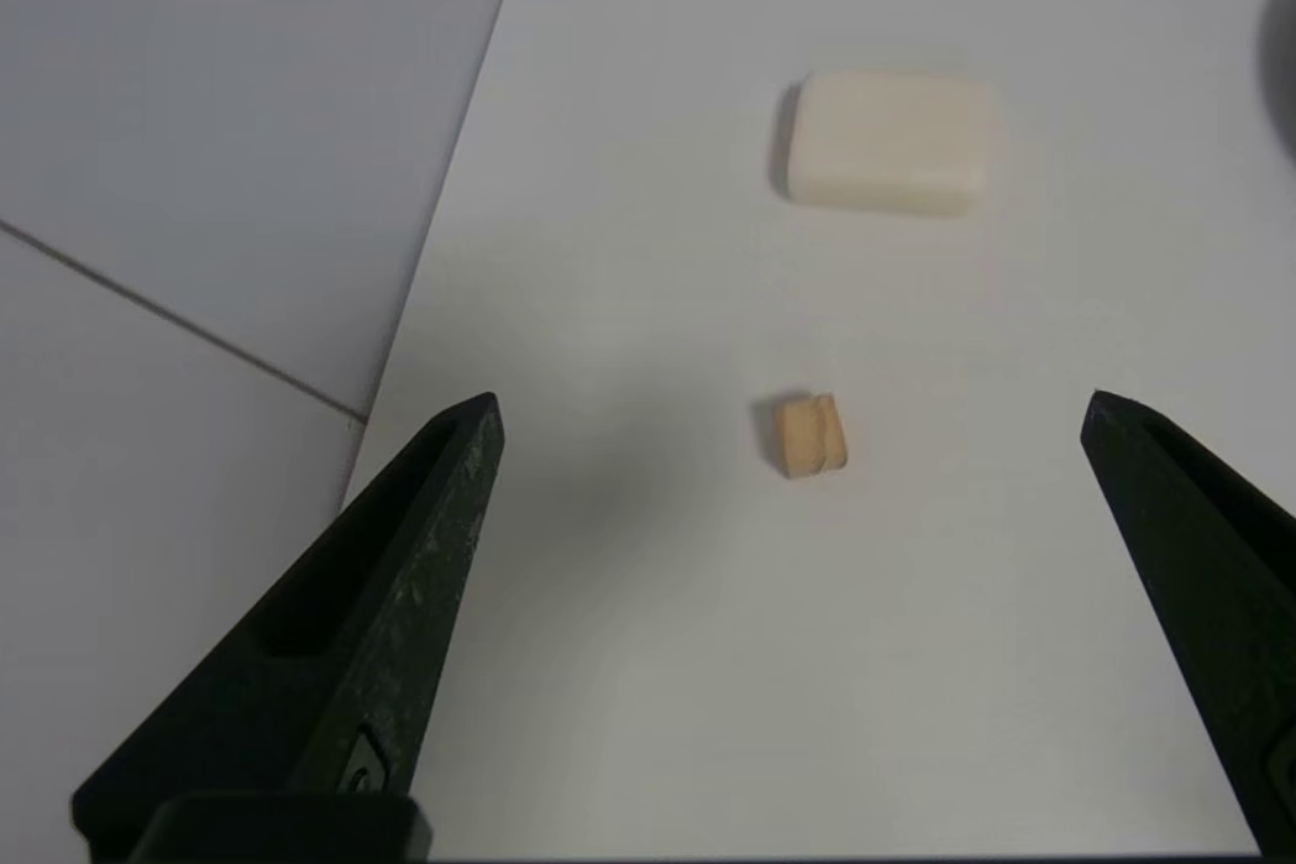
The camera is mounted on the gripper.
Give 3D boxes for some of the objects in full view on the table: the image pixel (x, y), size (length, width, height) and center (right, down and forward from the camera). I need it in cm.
small wooden block: [809, 433], [2.8, 2.5, 2.5], [6.5, 0.4, 31.9] cm
white rectangular block: [861, 140], [8.2, 5.7, 2.6], [10.6, -12.6, 34.5] cm

